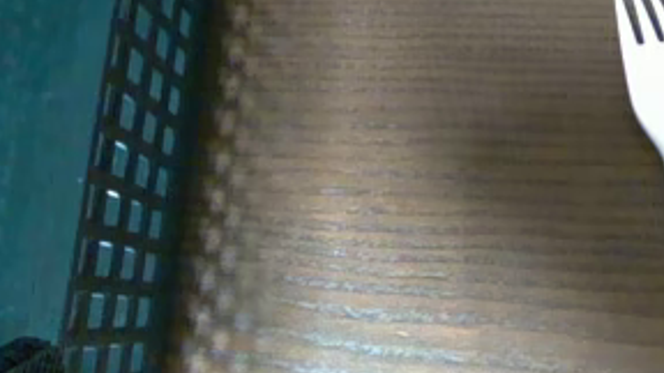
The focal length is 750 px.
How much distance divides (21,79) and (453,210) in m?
0.150

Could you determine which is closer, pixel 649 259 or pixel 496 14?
pixel 649 259

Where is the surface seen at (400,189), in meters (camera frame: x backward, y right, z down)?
(-0.229, 0.021, 0.001)

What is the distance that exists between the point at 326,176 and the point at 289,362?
0.057 meters

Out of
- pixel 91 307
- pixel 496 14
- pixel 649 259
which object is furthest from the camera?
pixel 496 14

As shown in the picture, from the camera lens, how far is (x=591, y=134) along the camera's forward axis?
220 mm

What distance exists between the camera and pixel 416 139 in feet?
0.756

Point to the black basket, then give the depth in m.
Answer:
(153, 70), 0.207 m

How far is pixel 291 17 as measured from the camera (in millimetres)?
246

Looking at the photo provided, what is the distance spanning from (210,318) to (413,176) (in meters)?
0.075

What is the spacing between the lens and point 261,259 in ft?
0.767

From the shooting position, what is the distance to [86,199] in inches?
6.32

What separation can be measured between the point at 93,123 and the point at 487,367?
0.126m

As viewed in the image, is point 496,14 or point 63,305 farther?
point 496,14

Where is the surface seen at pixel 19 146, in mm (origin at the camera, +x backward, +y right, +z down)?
(-255, -101, -14)

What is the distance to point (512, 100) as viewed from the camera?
8.91 inches

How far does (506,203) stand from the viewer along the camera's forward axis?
221 mm

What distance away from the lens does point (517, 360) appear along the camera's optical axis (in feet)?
0.698
